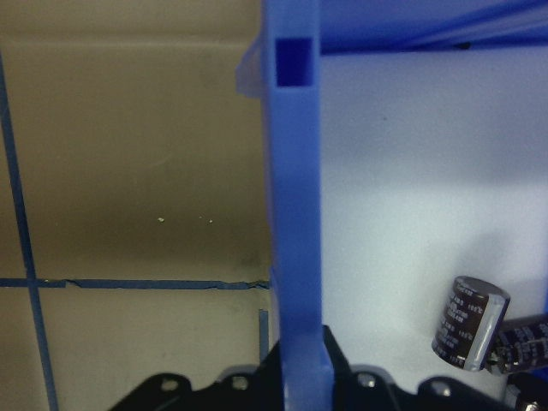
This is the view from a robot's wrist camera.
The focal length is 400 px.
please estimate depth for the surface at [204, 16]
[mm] It's roughly 349 mm from the lens.
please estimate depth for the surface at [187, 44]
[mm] It's roughly 355 mm from the lens.
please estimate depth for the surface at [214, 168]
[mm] It's roughly 382 mm from the lens.
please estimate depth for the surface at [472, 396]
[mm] It's roughly 103 mm from the lens.
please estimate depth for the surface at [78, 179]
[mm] It's roughly 385 mm from the lens.
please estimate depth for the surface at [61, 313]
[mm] It's roughly 417 mm from the lens.
